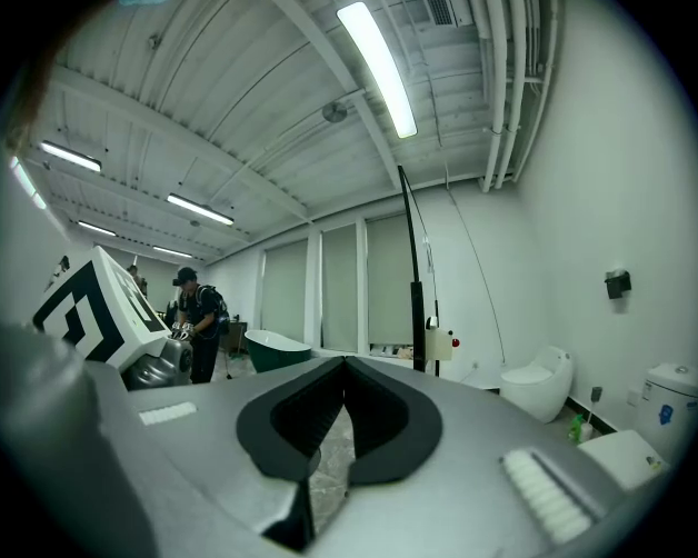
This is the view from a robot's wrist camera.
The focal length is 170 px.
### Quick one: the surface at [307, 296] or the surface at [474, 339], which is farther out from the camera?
The surface at [307, 296]

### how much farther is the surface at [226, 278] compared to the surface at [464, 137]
2.90 metres

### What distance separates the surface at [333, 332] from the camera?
2.42 metres

